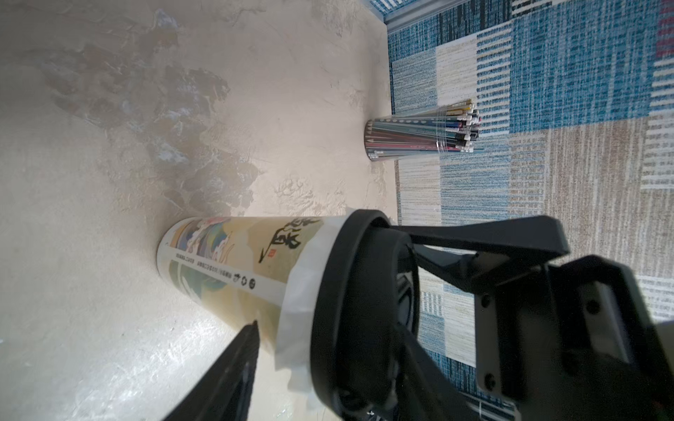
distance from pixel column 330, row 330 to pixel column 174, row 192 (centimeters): 17.7
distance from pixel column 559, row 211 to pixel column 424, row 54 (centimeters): 45.1
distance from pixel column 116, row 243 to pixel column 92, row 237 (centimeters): 1.3
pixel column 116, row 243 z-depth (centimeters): 16.6
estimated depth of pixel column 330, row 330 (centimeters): 8.2
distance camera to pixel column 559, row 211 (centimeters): 49.7
